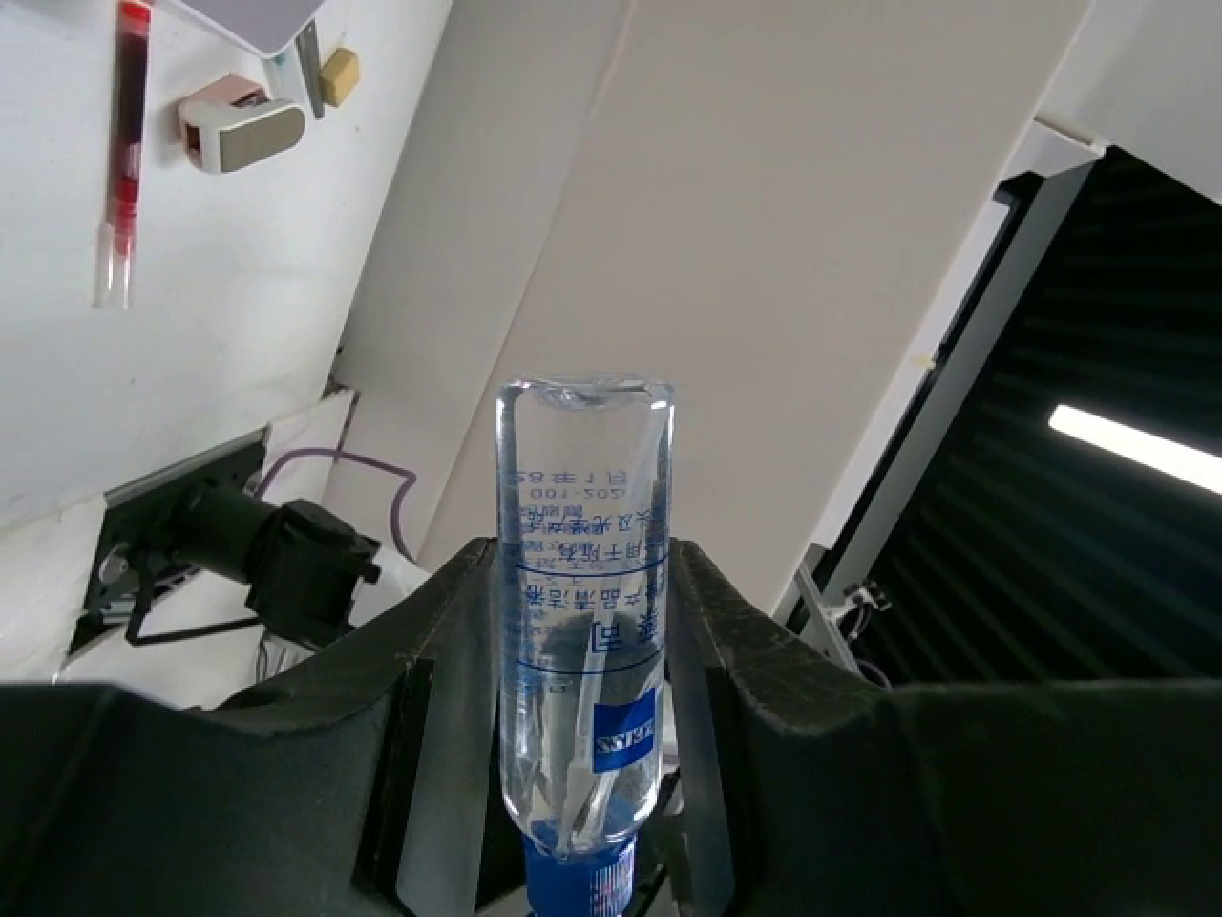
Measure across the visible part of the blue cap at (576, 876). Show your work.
Actual span ~ 2.0 cm
Endpoints: (527, 876), (632, 876)
Span in the image = 632 - 527 = 105 px
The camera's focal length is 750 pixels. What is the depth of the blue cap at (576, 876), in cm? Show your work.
Depth = focal length * actual span / span in the image = 750 * 2.0 / 105 = 14.3 cm
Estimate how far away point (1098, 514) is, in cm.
278.4
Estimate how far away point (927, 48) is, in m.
0.71
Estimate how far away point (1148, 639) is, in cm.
241.5
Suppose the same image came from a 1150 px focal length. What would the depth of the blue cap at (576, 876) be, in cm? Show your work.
Depth = focal length * actual span / span in the image = 1150 * 2.0 / 105 = 21.9 cm
